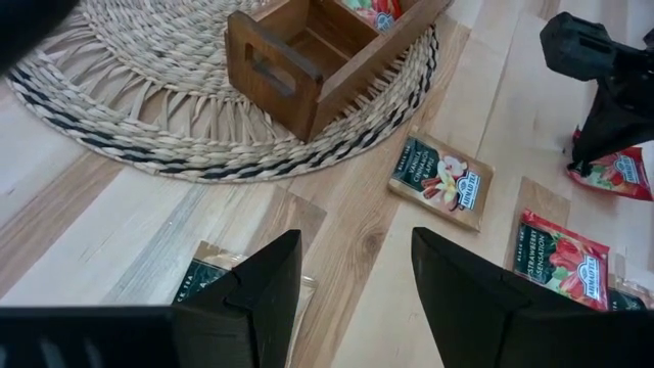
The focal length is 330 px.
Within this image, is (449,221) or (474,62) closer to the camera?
(449,221)

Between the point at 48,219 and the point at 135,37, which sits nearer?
the point at 48,219

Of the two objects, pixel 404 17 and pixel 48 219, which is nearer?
pixel 48 219

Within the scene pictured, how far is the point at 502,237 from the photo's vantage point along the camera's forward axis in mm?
249

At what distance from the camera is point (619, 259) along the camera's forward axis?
0.862 ft

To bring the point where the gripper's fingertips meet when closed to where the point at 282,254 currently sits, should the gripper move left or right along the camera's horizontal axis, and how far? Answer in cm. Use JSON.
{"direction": "left", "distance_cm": 2.2}

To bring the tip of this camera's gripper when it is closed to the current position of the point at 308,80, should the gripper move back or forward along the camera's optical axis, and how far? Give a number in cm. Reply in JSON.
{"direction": "forward", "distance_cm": 8.0}

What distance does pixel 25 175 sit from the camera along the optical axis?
0.198 metres

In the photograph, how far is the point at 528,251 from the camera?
24.4 centimetres

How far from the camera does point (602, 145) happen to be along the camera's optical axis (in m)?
0.273

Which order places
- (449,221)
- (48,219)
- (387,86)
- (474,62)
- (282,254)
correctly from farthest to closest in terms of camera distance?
(474,62), (387,86), (449,221), (48,219), (282,254)

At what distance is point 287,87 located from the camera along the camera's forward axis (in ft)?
0.703

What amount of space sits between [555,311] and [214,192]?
7.83 inches

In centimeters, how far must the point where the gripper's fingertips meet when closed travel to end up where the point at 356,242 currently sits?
11.7

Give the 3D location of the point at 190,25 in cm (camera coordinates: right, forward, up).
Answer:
(-11.2, 26.5, 13.1)

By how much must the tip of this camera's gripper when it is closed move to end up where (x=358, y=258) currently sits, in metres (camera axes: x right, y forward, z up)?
(0.009, 0.111, -0.028)

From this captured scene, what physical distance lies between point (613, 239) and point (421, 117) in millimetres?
187

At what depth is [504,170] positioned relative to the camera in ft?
0.906

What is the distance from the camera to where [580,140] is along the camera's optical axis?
286 mm

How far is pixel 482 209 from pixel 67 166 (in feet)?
0.939

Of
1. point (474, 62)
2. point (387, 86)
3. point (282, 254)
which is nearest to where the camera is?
point (282, 254)

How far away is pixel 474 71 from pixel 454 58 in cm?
2.3

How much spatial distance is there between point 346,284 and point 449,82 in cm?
20.9

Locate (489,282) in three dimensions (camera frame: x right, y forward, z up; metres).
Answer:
(0.033, 0.068, -0.020)

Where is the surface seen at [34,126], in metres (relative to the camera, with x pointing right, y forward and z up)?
(-0.189, 0.210, 0.039)

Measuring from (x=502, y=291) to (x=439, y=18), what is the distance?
344 millimetres

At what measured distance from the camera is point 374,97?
27.3 centimetres
